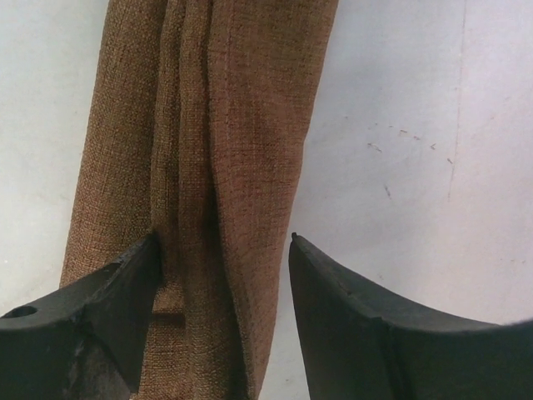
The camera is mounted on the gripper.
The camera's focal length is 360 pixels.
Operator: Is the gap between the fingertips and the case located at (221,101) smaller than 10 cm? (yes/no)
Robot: Yes.
